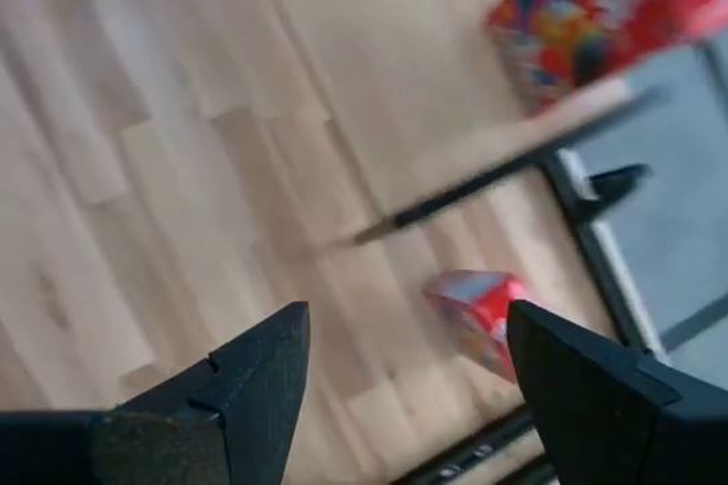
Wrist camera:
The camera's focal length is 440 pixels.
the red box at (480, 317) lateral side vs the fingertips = right
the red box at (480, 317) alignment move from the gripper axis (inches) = 2.6 to the right / 4.0 down
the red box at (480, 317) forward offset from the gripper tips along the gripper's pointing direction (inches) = 6.8
